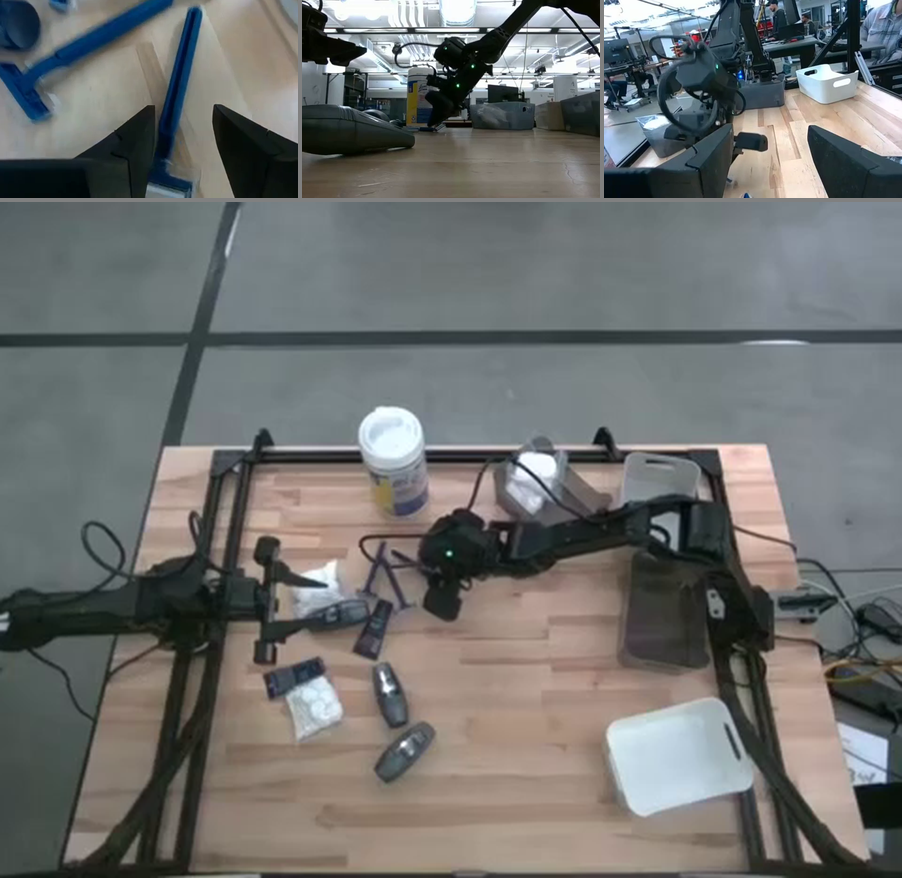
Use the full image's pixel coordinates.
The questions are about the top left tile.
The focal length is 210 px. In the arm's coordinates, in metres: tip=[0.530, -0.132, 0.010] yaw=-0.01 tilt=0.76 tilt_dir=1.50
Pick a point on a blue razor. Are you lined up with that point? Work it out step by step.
Blue razor: pixel (179, 88)
Spot straight below the gripper: (184, 121)
Gap right in the picture: about -0.004 m
Gap up in the picture: about 0.018 m
Picture right, in the arm's axes = (cos(yaw), sin(yaw)) = (cos(-0.01), sin(-0.01)) = (1.000, -0.010)
Picture up, in the arm's axes = (-sin(yaw), cos(yaw)) = (0.010, 1.000)
Move = gap right * picture right + gap up * picture up = -0.004 * (1.000, -0.010) + 0.018 * (0.010, 1.000) = (-0.004, 0.018) m
New position = tip + move = (0.530, -0.132) + (-0.004, 0.018) = (0.526, -0.114) m
Length of the move = sqrt((-0.004)^2 + 0.018^2) = 0.018 m
Lined up (within 0.02 m)? 0.018 < 0.02, so yes
